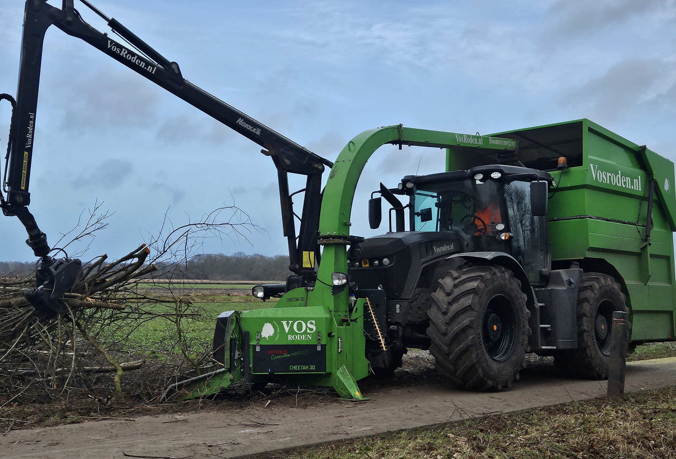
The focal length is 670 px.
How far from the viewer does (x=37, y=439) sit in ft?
17.4

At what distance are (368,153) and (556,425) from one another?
12.8ft

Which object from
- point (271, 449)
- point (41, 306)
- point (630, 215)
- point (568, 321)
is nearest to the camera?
point (271, 449)

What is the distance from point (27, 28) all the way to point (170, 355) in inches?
157

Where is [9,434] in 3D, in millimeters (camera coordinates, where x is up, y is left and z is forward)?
(-1700, 2722, 5504)

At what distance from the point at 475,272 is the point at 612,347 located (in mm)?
1701

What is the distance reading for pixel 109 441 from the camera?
205 inches

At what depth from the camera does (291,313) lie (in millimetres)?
7156

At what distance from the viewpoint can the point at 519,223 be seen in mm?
9367

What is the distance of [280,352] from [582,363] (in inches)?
193

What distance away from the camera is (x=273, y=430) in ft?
18.2

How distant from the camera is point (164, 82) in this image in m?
8.00

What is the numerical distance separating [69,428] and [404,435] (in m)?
2.88

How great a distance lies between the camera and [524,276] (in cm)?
868

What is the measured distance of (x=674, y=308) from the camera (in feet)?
39.1

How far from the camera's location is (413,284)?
8.31 meters

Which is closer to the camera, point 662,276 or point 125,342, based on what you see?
point 125,342

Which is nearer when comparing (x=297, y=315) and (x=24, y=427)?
(x=24, y=427)

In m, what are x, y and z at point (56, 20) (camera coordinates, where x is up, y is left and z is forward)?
(2.31, 3.10, 7.34)

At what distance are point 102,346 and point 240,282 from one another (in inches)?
996

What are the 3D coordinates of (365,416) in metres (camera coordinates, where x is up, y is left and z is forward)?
(-1.73, -0.25, 6.13)

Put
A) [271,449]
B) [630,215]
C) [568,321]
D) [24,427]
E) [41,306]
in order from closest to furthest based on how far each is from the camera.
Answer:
[271,449] < [24,427] < [41,306] < [568,321] < [630,215]

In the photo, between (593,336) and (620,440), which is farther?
(593,336)
